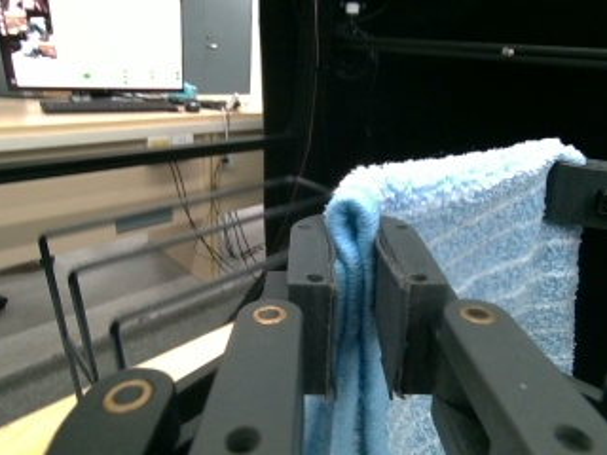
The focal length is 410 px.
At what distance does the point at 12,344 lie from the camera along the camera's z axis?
1.366 meters

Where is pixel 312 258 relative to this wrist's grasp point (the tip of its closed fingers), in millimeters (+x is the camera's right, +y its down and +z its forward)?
(-10, 0, -26)

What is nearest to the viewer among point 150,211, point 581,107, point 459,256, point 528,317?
point 459,256

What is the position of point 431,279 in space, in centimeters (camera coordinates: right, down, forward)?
(2.3, 1.0, 7.5)

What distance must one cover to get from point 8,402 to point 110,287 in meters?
0.615

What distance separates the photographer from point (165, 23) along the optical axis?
155.1 cm

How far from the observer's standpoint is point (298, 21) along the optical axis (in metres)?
1.281

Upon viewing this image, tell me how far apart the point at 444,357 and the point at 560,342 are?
0.150 metres

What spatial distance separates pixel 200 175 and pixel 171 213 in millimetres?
179

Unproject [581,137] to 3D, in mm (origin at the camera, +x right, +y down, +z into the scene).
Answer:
(667, -216, 974)

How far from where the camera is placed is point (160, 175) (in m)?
1.464

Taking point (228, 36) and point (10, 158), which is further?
point (228, 36)

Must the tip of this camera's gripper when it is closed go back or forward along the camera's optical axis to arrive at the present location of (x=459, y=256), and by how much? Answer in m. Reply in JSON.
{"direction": "forward", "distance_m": 0.033}

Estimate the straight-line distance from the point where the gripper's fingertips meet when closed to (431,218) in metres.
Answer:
0.031

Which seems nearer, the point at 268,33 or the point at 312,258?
the point at 312,258

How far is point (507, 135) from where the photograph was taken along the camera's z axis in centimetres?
109.7

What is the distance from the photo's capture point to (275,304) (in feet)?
0.238

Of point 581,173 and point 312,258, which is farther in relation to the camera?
point 581,173

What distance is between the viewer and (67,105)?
1.357 metres

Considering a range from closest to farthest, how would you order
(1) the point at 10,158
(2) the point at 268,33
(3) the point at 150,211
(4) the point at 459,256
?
(4) the point at 459,256
(1) the point at 10,158
(2) the point at 268,33
(3) the point at 150,211

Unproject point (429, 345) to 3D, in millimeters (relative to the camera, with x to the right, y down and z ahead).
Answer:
(23, 22, 76)

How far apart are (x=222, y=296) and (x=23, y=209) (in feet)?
2.606

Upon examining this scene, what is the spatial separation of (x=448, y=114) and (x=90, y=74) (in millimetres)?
1249

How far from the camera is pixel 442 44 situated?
1095 millimetres

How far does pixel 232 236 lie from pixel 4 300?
904 mm

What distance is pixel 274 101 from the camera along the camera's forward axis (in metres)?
1.364

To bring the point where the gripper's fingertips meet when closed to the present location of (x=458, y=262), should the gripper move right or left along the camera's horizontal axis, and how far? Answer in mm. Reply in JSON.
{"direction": "right", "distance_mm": 44}
